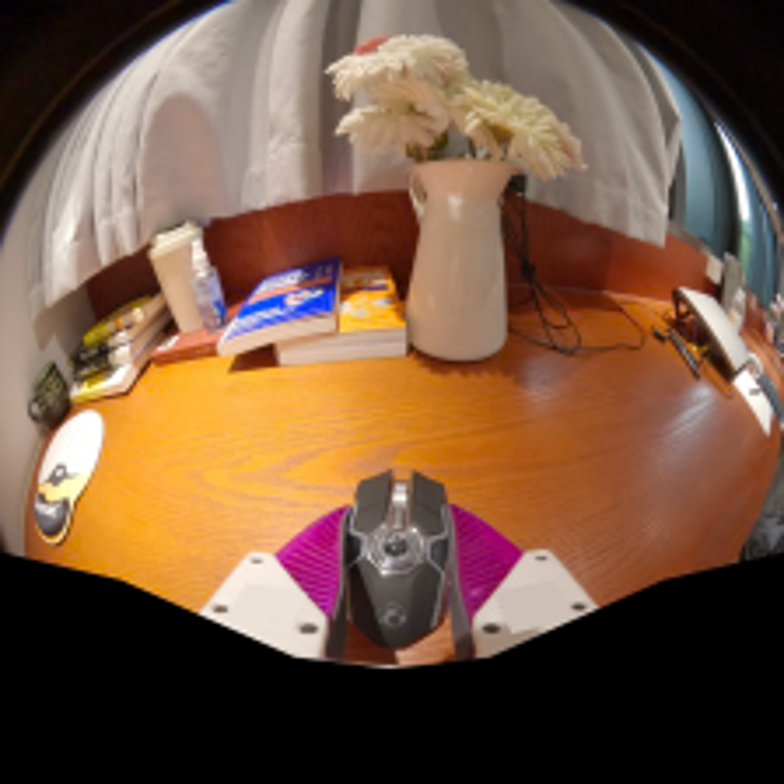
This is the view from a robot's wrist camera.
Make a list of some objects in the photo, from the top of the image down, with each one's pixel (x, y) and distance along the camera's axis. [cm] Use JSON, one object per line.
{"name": "clear pump bottle", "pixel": [208, 288], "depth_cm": 33.6}
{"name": "white ceramic pitcher", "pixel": [456, 295], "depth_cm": 30.1}
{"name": "blue book", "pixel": [302, 299], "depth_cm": 35.1}
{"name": "orange book", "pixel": [372, 316], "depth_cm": 35.1}
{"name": "orange book", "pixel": [194, 344], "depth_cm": 36.2}

